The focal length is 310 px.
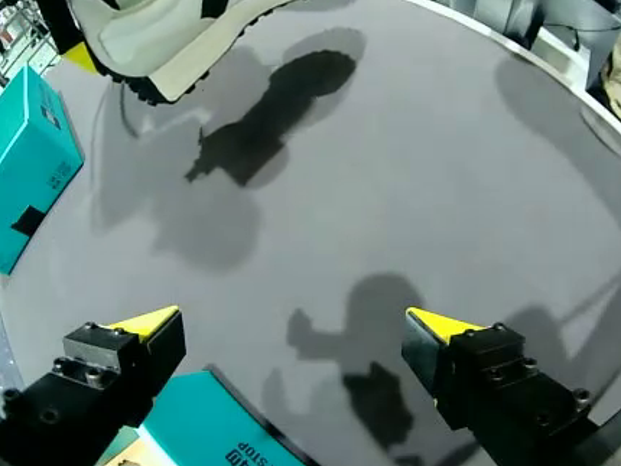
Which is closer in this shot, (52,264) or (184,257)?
(184,257)

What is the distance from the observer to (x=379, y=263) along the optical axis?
0.293 meters

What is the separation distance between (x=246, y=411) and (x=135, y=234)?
25.2 cm

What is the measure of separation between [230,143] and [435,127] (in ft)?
0.834

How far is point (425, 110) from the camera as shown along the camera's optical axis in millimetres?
336

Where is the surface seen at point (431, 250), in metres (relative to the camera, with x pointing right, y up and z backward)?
(0.120, -0.019, -0.288)

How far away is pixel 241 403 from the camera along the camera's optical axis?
27.0 cm

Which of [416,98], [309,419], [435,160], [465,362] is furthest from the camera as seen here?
[416,98]

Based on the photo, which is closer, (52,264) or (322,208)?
(322,208)

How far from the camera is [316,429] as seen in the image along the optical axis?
9.95 inches

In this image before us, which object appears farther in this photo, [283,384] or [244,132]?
[244,132]

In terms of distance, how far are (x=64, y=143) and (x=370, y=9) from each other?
575 mm

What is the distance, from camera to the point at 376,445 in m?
0.239

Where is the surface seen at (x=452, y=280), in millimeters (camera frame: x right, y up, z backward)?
(139, -49, -275)

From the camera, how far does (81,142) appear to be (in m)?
0.429

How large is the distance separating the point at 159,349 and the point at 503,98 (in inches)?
17.67

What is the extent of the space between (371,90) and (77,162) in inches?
18.97

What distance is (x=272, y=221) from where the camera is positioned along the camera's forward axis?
0.324 meters

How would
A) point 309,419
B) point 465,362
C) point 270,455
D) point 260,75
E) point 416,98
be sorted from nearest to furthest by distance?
point 465,362 → point 270,455 → point 309,419 → point 416,98 → point 260,75

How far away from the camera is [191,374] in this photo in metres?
0.258

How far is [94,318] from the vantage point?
32.2 cm

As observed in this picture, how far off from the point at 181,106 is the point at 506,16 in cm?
81.1

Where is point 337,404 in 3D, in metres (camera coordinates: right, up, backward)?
(0.025, -0.164, -0.258)
